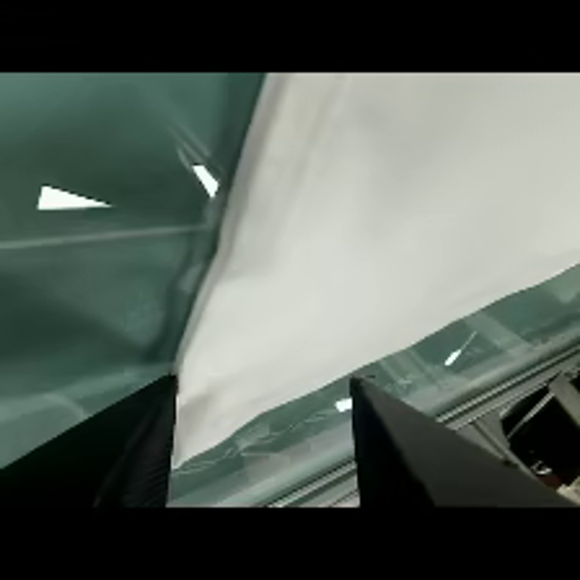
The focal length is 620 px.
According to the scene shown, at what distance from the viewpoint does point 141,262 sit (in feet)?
0.482

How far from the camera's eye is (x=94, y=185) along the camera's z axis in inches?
4.87

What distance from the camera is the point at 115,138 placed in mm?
119

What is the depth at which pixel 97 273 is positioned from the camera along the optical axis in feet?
0.463

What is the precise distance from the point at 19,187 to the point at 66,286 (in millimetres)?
30

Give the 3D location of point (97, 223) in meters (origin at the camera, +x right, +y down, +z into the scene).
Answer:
(-0.036, -0.016, 0.131)

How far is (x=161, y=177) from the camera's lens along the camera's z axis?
132 mm

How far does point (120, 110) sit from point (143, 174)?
16 mm

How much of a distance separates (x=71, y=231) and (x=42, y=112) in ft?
0.092

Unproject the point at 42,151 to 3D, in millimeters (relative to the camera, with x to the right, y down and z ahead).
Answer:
(-41, -27, 112)

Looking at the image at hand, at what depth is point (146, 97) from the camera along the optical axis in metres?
0.117

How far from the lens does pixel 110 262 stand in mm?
141

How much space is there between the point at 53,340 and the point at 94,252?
27 mm

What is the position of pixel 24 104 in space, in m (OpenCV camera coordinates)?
(-0.041, -0.033, 0.105)

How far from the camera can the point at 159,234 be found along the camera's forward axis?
0.144 metres

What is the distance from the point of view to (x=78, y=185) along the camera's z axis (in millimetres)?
122
